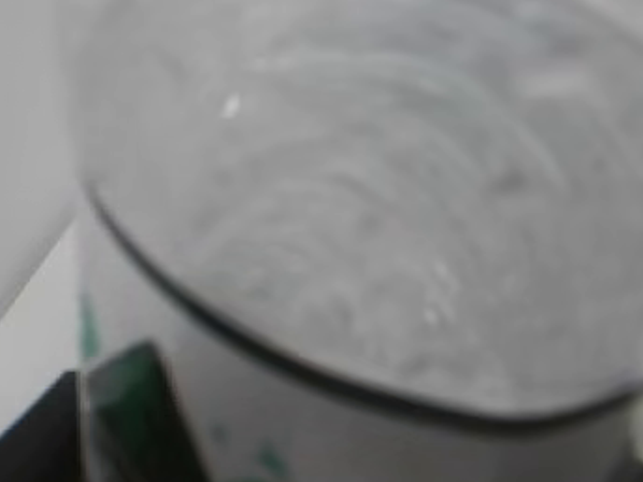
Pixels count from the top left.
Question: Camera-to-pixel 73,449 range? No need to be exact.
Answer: Around 10cm.

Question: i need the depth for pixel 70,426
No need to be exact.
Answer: About 10cm from the camera.

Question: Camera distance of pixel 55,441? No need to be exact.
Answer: Approximately 10cm.

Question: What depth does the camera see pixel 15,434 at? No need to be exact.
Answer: That's 10cm.

